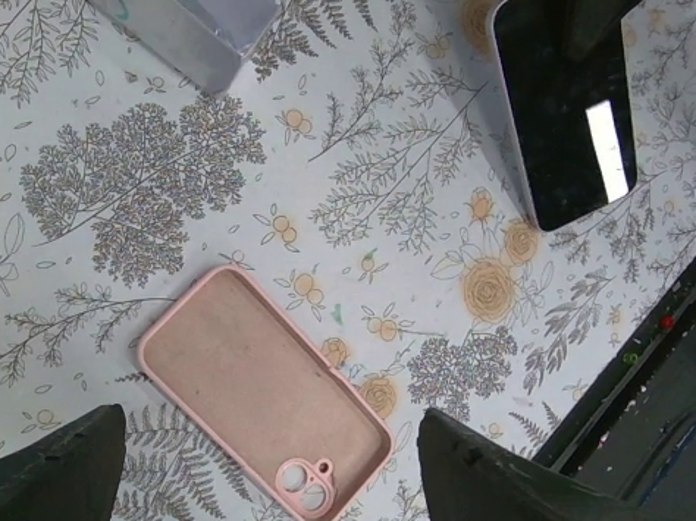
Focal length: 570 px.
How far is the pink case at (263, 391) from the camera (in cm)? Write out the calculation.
Physical size: about 15.3 cm
Edges: (175, 303), (360, 487)
Size in the image = sqrt((360 - 175)^2 + (487 - 303)^2) = 261 px
Distance = focal length * physical size / size in the image = 570 * 15.3 / 261 = 33.4 cm
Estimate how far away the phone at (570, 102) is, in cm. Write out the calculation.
Physical size: about 7.3 cm
Edges: (511, 115), (627, 90)
Size in the image = sqrt((627 - 511)^2 + (115 - 90)^2) = 119 px
Distance = focal length * physical size / size in the image = 570 * 7.3 / 119 = 35.0 cm
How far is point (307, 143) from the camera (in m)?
0.33
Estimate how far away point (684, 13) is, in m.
0.42
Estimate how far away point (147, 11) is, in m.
0.27
